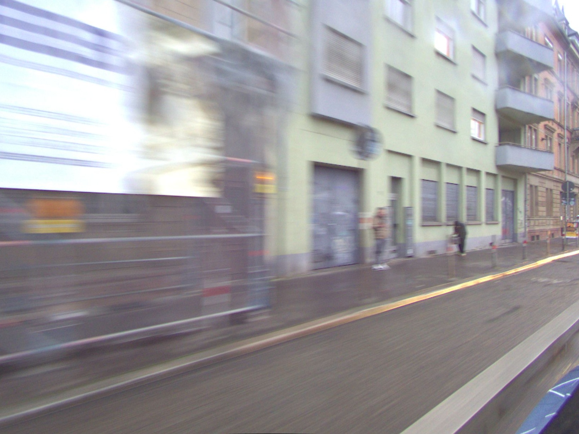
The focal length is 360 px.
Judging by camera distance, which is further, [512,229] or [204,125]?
[512,229]

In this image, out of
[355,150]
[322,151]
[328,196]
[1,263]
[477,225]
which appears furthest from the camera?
[477,225]

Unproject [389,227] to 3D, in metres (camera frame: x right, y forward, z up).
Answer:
(2.84, 10.36, -0.29)

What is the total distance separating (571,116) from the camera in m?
30.4

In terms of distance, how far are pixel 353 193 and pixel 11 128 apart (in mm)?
8999

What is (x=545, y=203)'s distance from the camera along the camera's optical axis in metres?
24.3

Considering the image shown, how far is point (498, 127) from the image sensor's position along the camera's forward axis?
20.4 m

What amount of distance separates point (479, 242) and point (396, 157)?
747cm

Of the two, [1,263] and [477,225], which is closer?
[1,263]

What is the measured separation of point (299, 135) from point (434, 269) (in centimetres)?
515

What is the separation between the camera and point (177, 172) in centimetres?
421

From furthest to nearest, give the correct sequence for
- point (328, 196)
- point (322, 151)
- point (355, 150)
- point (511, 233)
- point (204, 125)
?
point (511, 233) → point (328, 196) → point (322, 151) → point (355, 150) → point (204, 125)

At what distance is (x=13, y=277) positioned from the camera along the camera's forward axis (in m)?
4.95

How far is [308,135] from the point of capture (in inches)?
361

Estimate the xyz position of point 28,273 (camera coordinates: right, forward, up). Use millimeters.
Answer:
(-3701, 4934, -779)

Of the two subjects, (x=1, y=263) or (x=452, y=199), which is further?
(x=452, y=199)

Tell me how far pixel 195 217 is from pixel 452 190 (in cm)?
1188

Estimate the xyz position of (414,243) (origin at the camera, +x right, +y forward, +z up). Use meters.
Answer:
(4.40, 12.89, -0.90)

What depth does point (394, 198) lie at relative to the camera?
1262cm

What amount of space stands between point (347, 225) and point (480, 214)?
32.0 feet

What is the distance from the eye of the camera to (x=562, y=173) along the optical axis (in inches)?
1084

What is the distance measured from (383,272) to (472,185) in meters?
9.89

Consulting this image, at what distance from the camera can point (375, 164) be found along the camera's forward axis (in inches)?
440
